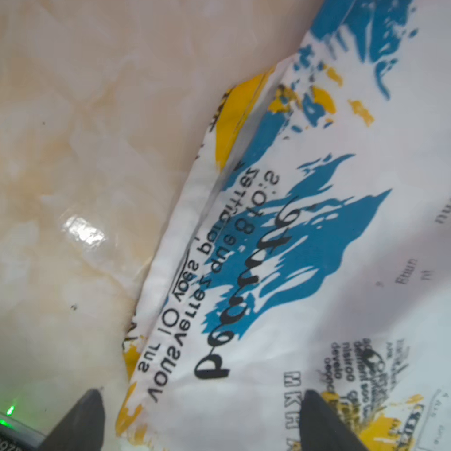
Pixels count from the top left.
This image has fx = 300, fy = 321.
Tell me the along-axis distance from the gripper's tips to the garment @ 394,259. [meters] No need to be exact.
The garment @ 394,259: 0.06 m.
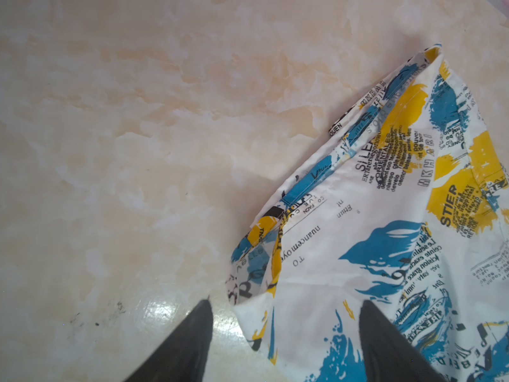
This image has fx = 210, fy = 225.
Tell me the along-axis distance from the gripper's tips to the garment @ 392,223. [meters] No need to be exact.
The garment @ 392,223: 0.09 m.
